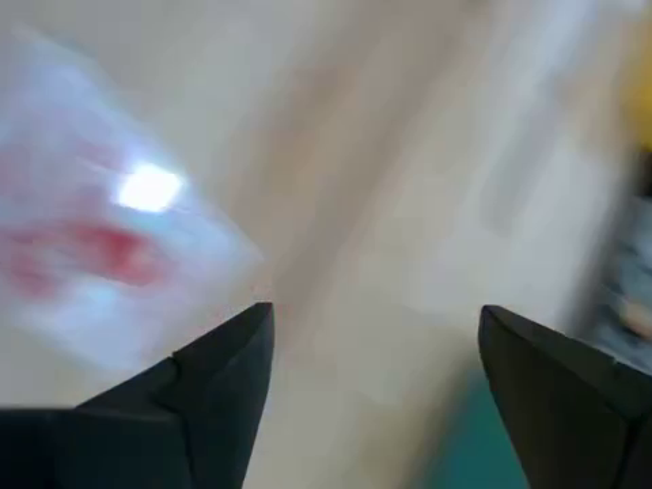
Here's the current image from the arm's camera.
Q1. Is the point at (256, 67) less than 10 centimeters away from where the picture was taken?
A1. No.

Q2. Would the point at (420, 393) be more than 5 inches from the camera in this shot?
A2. Yes.

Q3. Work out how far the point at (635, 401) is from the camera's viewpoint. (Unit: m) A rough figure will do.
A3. Around 0.06 meters.

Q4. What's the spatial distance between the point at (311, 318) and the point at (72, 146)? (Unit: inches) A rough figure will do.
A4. Around 5 inches.

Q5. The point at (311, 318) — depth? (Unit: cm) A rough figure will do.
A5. Around 23 centimeters.

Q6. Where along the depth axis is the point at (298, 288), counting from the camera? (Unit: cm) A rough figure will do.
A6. Around 22 centimeters.

